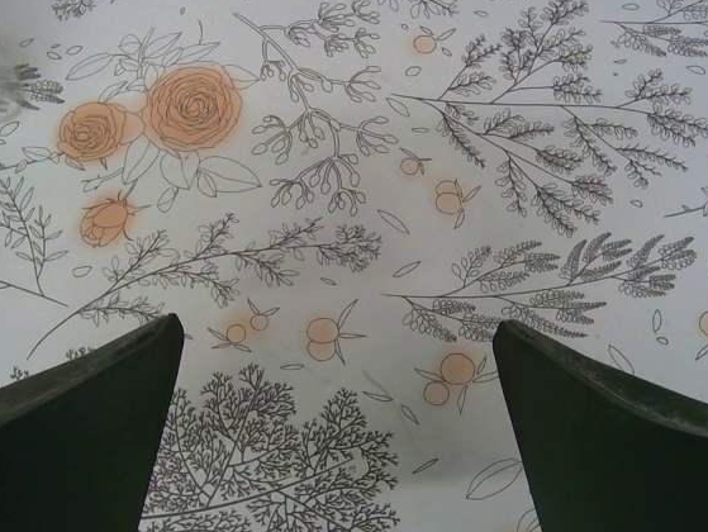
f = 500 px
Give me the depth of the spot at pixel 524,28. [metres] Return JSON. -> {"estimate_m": 0.205}
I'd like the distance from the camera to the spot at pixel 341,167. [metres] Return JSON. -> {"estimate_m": 0.190}
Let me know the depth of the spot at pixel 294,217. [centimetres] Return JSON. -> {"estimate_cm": 18.5}
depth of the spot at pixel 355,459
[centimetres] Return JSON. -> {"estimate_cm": 16.3}
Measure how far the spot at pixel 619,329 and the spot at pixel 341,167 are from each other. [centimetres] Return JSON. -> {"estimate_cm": 11.5}
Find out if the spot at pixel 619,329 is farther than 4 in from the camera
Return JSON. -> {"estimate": true}
